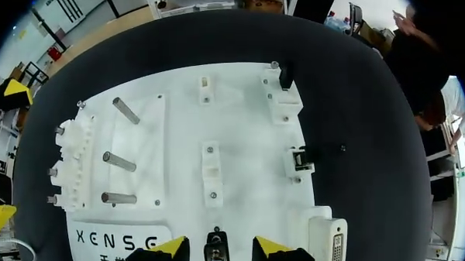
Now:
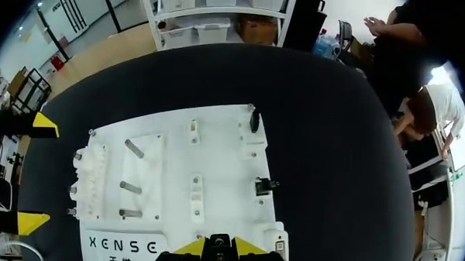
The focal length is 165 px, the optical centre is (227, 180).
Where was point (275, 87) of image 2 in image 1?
[299, 51]
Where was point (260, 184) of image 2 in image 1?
[303, 154]
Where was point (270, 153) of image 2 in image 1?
[303, 120]
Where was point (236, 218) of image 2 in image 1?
[268, 202]
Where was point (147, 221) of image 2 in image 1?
[145, 209]
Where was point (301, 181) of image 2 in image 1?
[339, 156]
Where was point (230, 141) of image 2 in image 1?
[254, 101]
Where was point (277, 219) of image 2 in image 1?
[316, 203]
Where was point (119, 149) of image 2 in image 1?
[111, 117]
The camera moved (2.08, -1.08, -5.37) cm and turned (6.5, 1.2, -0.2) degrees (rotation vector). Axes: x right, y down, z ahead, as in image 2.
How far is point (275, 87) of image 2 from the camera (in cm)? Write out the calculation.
Same point in image 1: (299, 51)
Lens distortion: too large to triangulate
Depth by eye ≈ 25.2 cm
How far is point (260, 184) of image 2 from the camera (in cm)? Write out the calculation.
Same point in image 1: (303, 154)
Lens distortion: too large to triangulate
Depth by eye ≈ 18.1 cm
